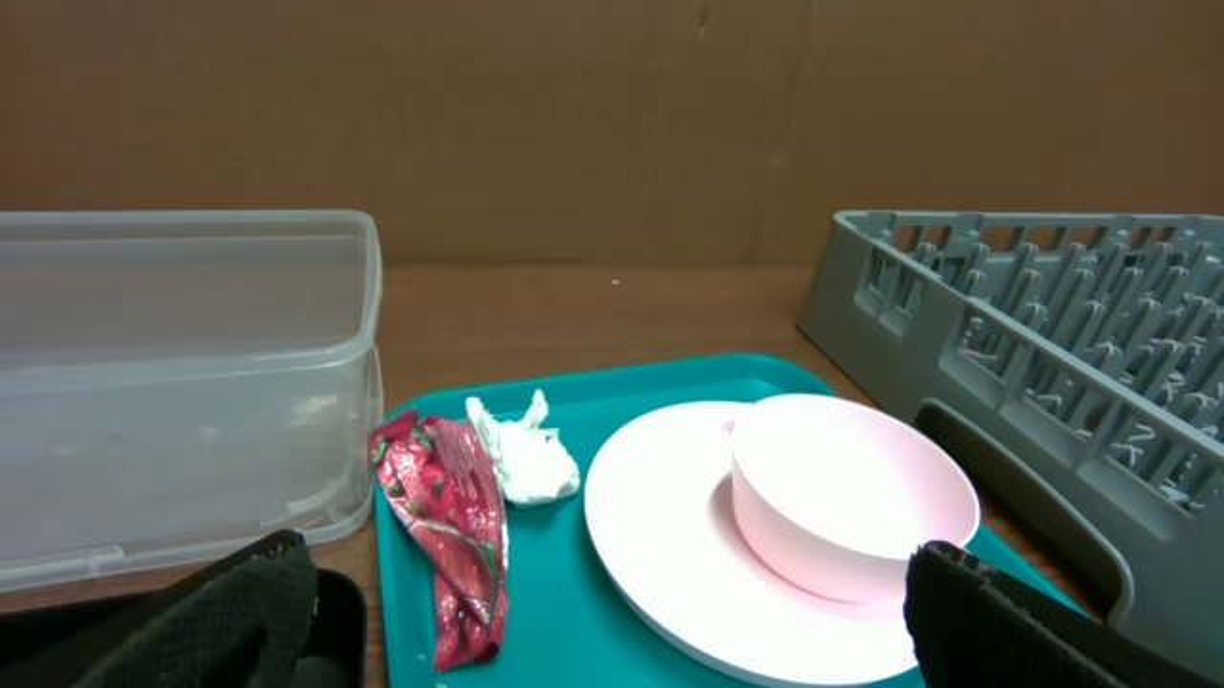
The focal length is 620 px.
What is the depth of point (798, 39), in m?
0.565
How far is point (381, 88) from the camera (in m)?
0.518
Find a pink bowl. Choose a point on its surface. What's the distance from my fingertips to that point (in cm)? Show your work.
Where the fingertips would meet: pixel (608, 565), depth ~ 9.5 cm
Pink bowl: pixel (853, 501), depth ~ 35.7 cm
Ahead = object depth - fingertip depth = 35.7 - 9.5 = 26.2 cm
Right of the fingertips ~ 13.9 cm
Down from the fingertips ~ 5.6 cm
Straight-line distance = sqrt(ahead**2 + right**2 + down**2) = sqrt(26.2**2 + 13.9**2 + 5.6**2) = 30.2 cm
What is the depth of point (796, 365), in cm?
45.6
